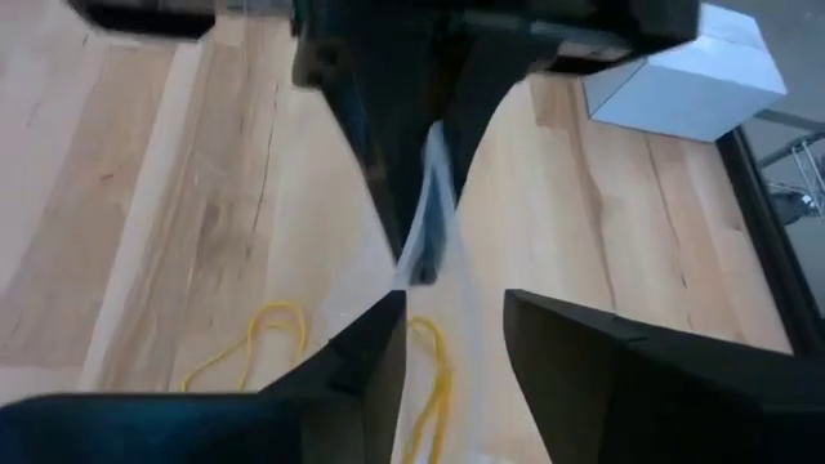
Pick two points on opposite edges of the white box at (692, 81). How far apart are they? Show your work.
Real span ≈ 15.3 cm
Endpoints: (622, 126), (762, 38)
Apparent span = sqrt((762 - 622)^2 + (126 - 38)^2) = 165 px
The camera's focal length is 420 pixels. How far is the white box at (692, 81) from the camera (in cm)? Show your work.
Distance from the camera = focal length * real span / apparent span = 420 * 15.3 / 165 = 38.9 cm
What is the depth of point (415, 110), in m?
0.12
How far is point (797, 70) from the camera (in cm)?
212.7
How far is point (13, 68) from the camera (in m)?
0.28
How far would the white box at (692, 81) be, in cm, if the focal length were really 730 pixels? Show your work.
Distance from the camera = focal length * real span / apparent span = 730 * 15.3 / 165 = 67.7 cm
